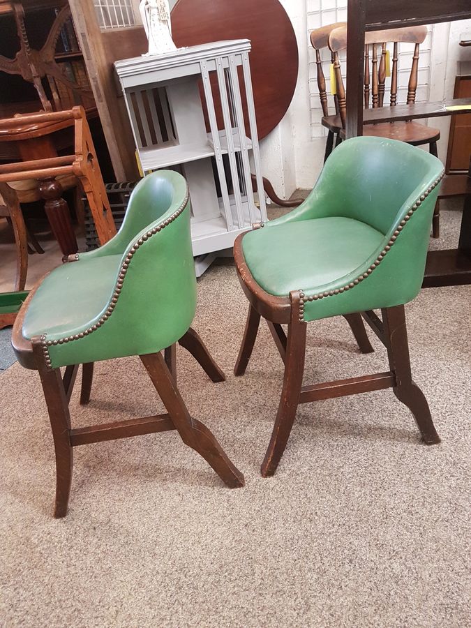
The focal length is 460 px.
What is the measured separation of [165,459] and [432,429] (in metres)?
0.75

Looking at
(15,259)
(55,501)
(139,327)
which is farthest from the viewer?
(15,259)

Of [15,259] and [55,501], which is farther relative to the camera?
[15,259]

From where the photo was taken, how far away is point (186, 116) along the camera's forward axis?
2.20m

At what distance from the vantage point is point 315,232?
1255mm

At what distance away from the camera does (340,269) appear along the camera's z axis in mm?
1065

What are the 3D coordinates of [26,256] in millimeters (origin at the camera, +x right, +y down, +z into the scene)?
(-1058, -292, 2346)

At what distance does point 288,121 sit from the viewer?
2.96m

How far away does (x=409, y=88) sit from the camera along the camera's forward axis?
2363 millimetres

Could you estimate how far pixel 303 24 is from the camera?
106 inches

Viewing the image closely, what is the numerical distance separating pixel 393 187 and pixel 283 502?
0.83 metres

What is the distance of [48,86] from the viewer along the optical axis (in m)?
2.96

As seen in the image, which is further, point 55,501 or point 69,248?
point 69,248

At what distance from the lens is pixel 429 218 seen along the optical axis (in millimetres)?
988

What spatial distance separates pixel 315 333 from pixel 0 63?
2399mm

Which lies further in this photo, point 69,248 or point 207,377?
point 69,248

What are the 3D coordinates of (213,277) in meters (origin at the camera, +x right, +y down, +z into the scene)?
(-0.11, -0.19, 2.36)

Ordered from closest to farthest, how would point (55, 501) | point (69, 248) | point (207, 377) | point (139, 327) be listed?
point (139, 327) < point (55, 501) < point (207, 377) < point (69, 248)

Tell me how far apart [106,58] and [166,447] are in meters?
1.90

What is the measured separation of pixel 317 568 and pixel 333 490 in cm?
21

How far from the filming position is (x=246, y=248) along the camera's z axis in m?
1.27

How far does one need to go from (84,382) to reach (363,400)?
93cm

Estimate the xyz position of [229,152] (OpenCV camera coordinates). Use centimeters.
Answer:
(-3, -72, 207)
